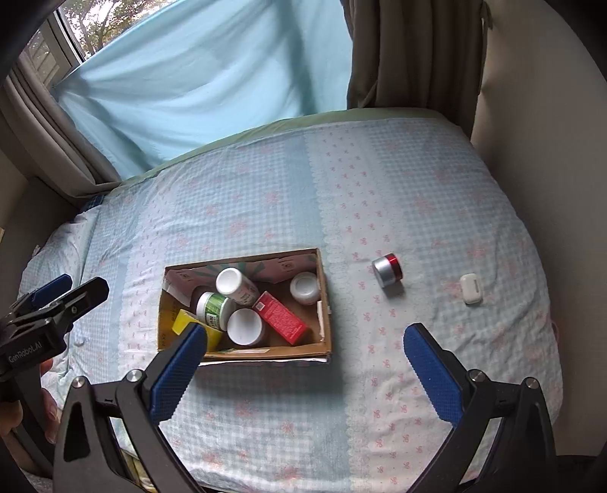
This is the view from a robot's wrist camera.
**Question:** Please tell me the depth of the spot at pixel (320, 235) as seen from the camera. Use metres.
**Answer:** It's roughly 0.485m from the lens.

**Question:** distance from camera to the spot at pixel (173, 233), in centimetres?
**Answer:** Maybe 57.9cm.

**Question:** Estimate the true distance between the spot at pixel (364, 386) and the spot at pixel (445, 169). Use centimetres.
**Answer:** 54.1cm or so.

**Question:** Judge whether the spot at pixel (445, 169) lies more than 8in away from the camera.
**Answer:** Yep

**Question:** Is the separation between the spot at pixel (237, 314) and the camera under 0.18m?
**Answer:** Nope

